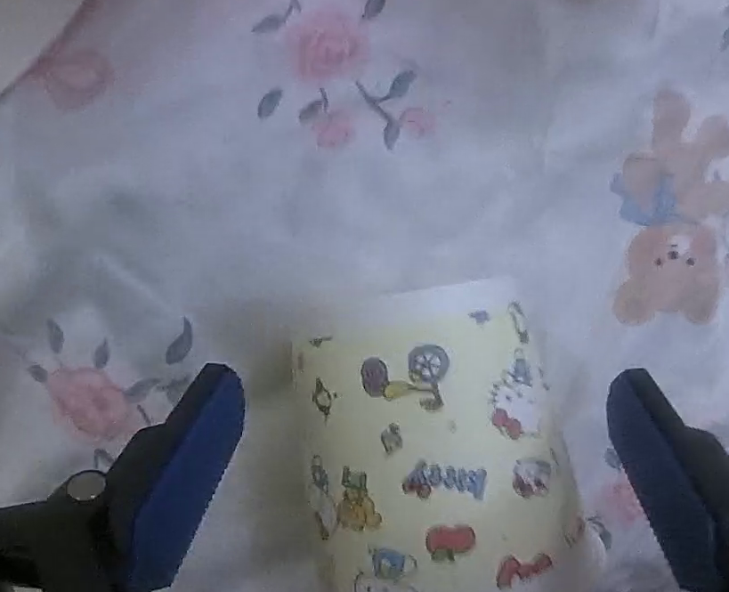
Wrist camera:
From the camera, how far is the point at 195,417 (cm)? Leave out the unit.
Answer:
9.9
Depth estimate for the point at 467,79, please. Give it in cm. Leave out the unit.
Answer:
14.3
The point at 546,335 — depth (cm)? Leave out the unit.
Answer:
15.4
